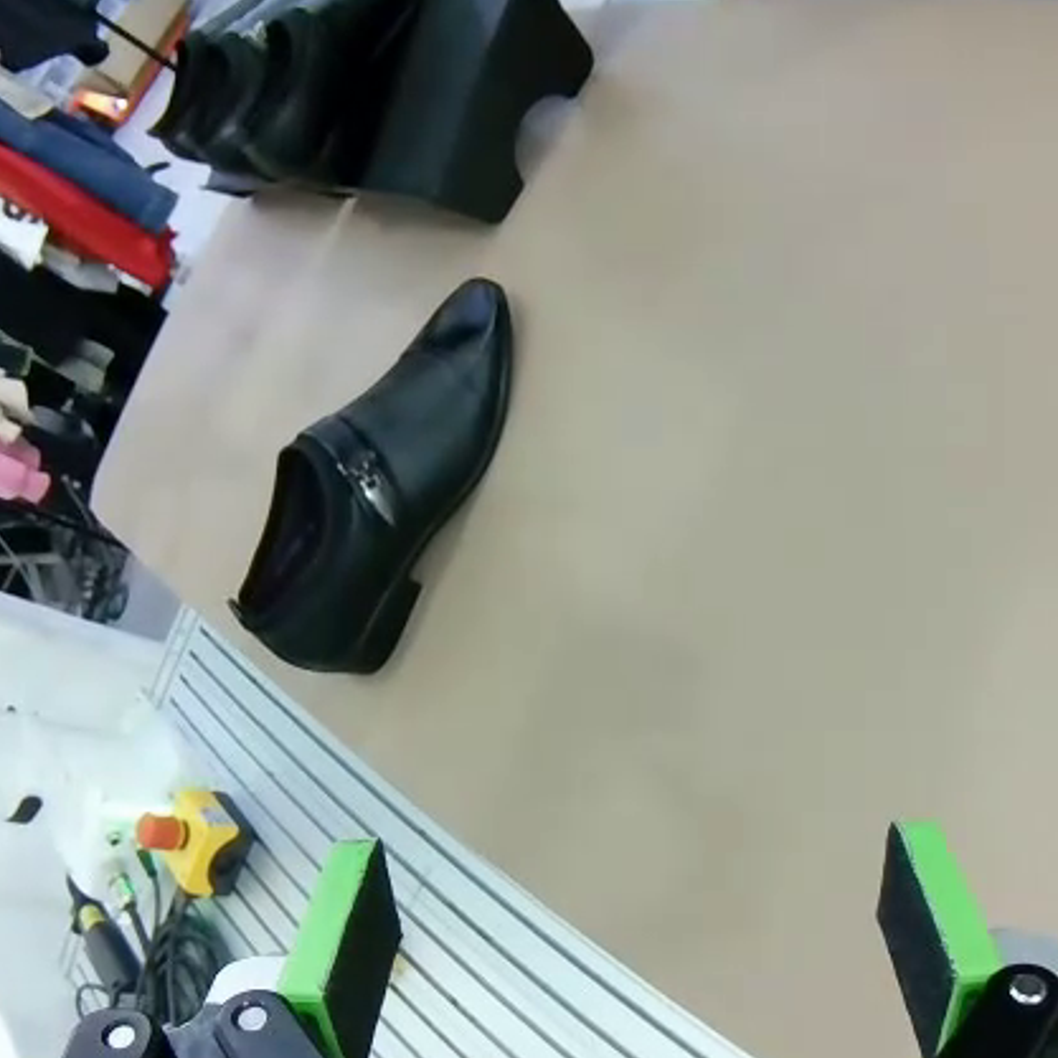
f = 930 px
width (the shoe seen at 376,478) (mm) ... 105
